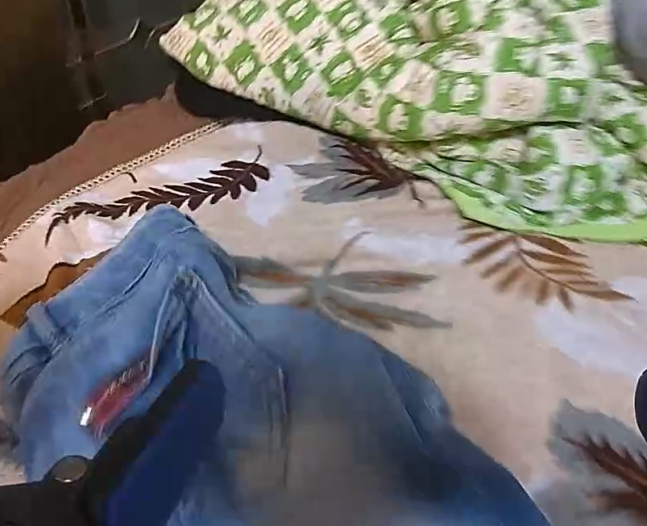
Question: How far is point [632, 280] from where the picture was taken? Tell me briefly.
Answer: 34 centimetres.

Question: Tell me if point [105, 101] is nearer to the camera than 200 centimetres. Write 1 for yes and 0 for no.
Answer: 1

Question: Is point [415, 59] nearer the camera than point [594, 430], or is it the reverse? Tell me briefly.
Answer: Point [594, 430], by the look of it.

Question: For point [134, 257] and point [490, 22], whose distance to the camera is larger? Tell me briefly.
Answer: Point [490, 22] is deeper.

